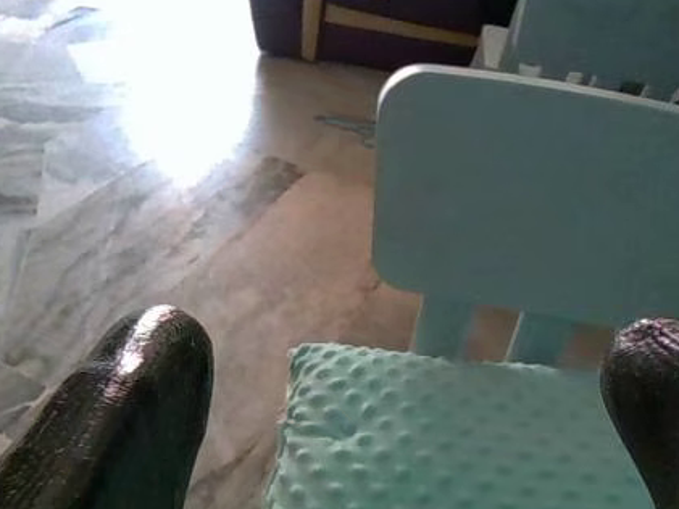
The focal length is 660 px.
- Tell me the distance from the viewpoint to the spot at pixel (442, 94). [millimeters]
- Its depth is about 509 mm.
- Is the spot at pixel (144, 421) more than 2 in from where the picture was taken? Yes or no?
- Yes
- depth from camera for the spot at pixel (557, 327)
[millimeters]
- Around 601 mm.
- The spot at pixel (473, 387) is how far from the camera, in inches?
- Estimated at 20.7 in.
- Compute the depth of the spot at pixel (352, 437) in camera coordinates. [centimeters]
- Roughly 48.3 cm from the viewpoint.
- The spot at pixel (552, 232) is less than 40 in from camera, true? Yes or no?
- Yes
